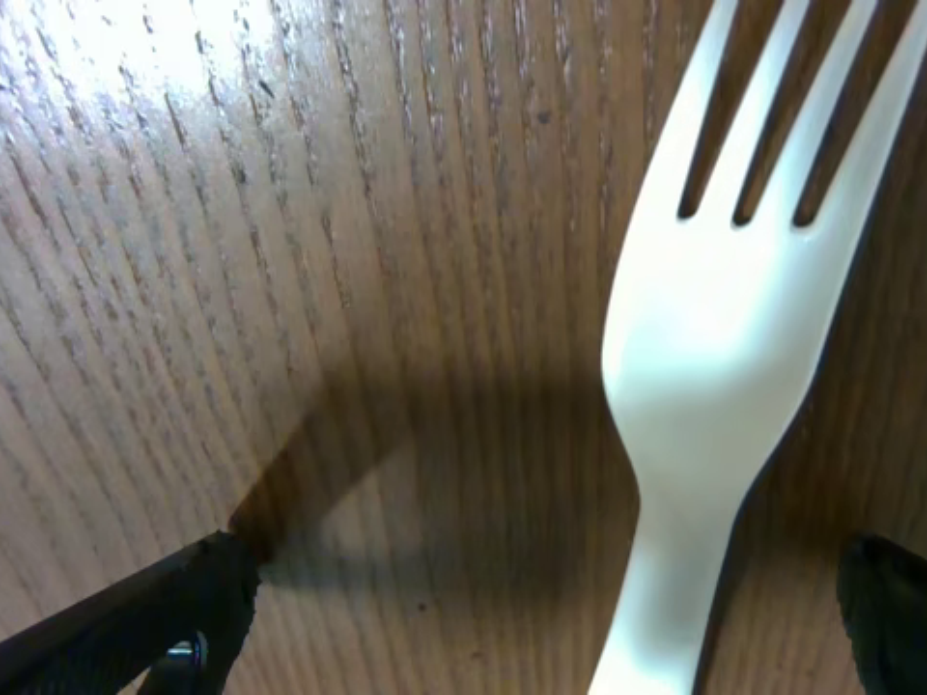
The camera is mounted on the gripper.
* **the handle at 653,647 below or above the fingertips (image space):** below
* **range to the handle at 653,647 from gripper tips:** 1 inch
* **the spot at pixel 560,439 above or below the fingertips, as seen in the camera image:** above
